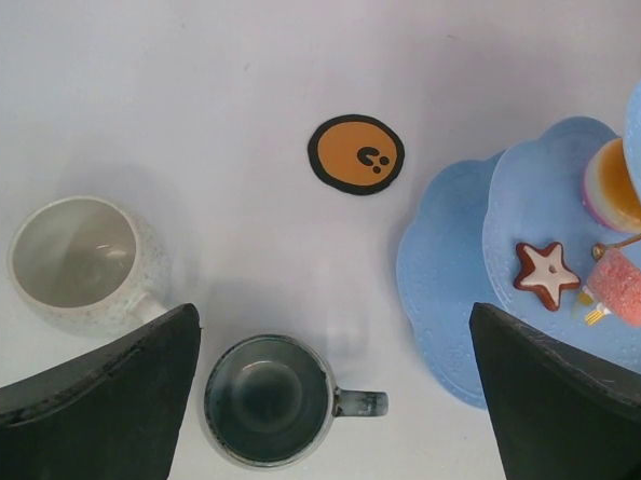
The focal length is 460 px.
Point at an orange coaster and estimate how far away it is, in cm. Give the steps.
Pixel: (355, 145)
Edge pixels: (314, 132), (398, 174)
Span in pixels = sqrt((398 - 314)^2 + (174 - 132)^2) = 94 px
Actual span ≈ 8.7 cm
Distance from the camera = focal length * actual span / span in pixels = 460 * 8.7 / 94 = 42.6 cm
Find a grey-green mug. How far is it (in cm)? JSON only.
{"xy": [275, 399], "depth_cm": 35.9}
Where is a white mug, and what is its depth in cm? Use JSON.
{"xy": [87, 261], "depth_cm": 35.4}
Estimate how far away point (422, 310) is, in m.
0.39
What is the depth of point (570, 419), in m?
0.09
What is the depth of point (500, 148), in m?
0.46
